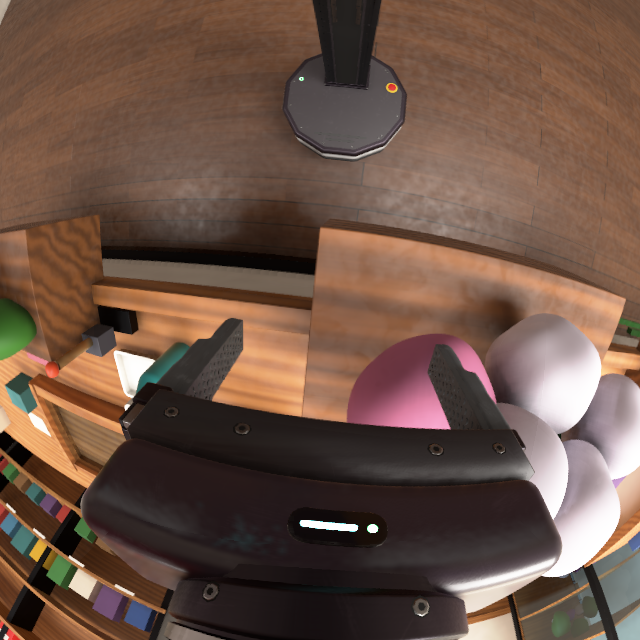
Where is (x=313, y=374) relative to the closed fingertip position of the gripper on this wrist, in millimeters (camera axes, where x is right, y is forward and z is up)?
(-19, 197, -53)

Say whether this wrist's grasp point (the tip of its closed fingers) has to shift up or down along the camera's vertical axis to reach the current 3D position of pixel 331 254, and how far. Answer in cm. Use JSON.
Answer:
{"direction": "up", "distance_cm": 8.5}

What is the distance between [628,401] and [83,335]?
92.5 cm

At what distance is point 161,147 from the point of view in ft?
4.129

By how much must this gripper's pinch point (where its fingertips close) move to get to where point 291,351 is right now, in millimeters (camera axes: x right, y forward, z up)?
(-70, 440, -51)

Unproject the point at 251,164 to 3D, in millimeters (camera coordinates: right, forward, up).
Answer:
(-348, 1291, 790)

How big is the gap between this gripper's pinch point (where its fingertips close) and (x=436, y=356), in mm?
56

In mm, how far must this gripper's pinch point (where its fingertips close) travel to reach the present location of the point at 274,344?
451

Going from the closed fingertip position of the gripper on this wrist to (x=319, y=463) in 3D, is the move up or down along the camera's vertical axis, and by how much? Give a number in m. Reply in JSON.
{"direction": "down", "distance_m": 0.017}

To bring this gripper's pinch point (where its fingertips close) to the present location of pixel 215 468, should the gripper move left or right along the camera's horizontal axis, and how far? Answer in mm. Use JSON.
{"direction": "left", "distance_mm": 33}

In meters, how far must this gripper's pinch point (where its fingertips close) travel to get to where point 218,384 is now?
0.069

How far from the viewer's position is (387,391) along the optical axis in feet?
0.587

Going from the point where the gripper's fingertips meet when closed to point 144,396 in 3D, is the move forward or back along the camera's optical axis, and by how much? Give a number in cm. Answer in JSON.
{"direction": "back", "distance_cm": 7.9}

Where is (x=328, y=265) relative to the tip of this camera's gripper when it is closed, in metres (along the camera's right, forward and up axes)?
(-0.001, 0.143, 0.074)

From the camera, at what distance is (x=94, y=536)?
4.970ft

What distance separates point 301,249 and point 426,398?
53.40 inches

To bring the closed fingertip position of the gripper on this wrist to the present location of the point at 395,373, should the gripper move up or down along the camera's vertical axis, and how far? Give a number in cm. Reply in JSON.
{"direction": "down", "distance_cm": 2.0}

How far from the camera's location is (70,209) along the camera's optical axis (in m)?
1.411

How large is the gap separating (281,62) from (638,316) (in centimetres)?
317.7

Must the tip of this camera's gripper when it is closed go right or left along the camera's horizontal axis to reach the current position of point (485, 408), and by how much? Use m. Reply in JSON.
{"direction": "right", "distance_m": 0.057}
